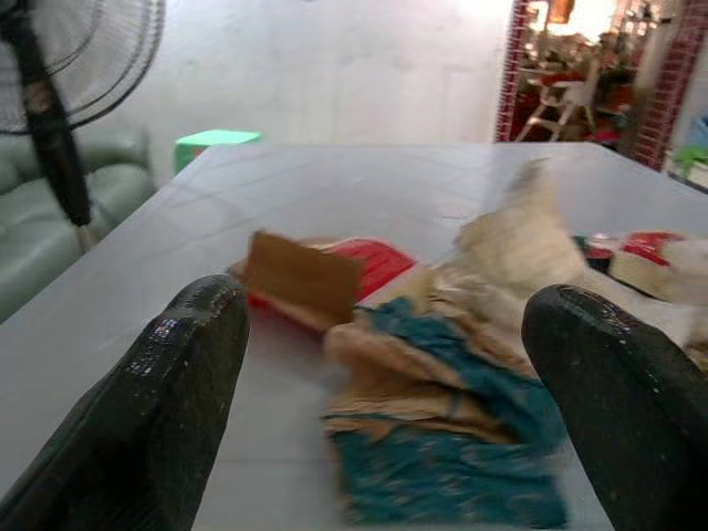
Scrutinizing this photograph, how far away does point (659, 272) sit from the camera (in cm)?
35.4

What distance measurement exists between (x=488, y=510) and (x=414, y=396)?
6.1cm

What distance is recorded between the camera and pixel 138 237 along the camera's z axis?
0.492 metres

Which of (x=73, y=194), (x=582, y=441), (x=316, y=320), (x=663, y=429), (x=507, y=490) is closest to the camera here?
(x=663, y=429)

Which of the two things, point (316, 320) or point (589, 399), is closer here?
point (589, 399)

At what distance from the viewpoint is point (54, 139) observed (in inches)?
28.77

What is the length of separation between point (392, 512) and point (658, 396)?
0.538 feet

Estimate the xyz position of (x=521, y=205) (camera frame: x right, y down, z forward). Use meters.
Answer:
(0.121, -0.046, 0.332)

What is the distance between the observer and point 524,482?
19.9 cm

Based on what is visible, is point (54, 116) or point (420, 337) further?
point (54, 116)

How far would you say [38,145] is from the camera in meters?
0.731

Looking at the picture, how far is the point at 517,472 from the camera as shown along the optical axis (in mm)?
201

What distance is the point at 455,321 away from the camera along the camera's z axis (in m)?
0.251

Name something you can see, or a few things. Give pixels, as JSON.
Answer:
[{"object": "brown card", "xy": [301, 278]}]

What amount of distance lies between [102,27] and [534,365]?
778 millimetres

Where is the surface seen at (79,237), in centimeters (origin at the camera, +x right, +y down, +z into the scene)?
(-52.9, -5.6, 84.9)

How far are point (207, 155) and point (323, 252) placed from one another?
1.966 feet

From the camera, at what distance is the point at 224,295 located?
90mm
